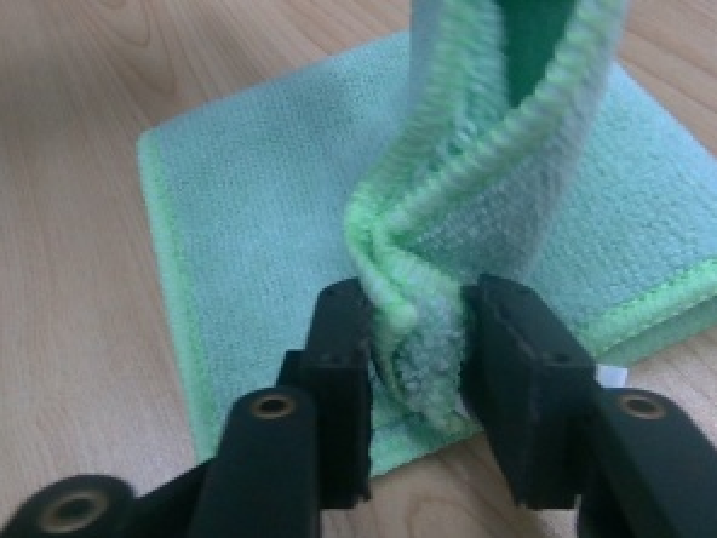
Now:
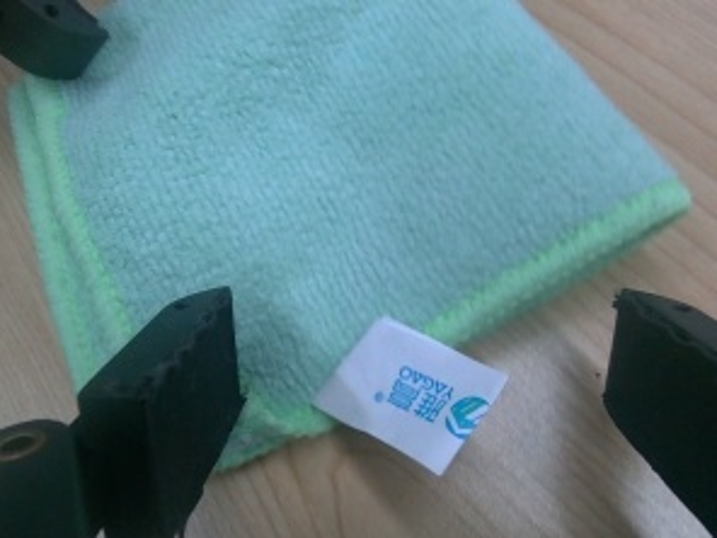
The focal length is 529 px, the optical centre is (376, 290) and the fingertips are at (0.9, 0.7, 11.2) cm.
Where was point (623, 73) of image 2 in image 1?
out of view
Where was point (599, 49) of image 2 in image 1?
[704, 96]
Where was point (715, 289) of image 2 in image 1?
out of view
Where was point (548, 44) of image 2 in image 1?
[659, 105]
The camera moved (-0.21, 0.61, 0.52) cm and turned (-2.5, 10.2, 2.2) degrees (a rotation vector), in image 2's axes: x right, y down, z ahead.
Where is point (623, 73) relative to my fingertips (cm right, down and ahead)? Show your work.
Match in image 1: out of view, so can't triangulate
Estimated depth ≈ 14.6 cm
Right of the camera = (x − centre x) × depth / focal length = (623 − 376) × 14.6 / 529 = 6.8 cm
Down from the camera = (y − centre y) × depth / focal length = (73 − 290) × 14.6 / 529 = -6.0 cm
From the fingertips = (right, down, depth) − fingertips = (6.8, -6.0, 14.6) − (0.9, 0.7, 11.2) = (5.9, -6.7, 3.4) cm
Between the fingers? no
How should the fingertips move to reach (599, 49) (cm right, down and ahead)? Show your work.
Match in image 1: (704, 96)
Lens distortion: small
Without the rotation = (704, 96) rotated by (2.5, -10.2, -2.2) degrees = (582, 77)
Disparity in y = 77 − 49 = 28 px
Pixels from centre = 77 − 290 = -213 px
Depth = (focal length × move down − pixels from centre × move ahead) / disparity = (529 × 0.61 − (-213) × 0.52) / 28 = (322.69 − (-110.76)) / 28 = 433.45 / 28 = 15.5 cm
Right of the camera = (x − centre x) × depth / focal length = (599 − 376) × 15.5 / 529 = 6.5 cm
Down from the camera = (y − centre y) × depth / focal length = (49 − 290) × 15.5 / 529 = -7.1 cm
From the fingertips = (right, down, depth) − fingertips = (6.5, -7.1, 15.5) − (0.9, 0.7, 11.2) = (5.6, -7.8, 4.3) cm
Between the fingers? no
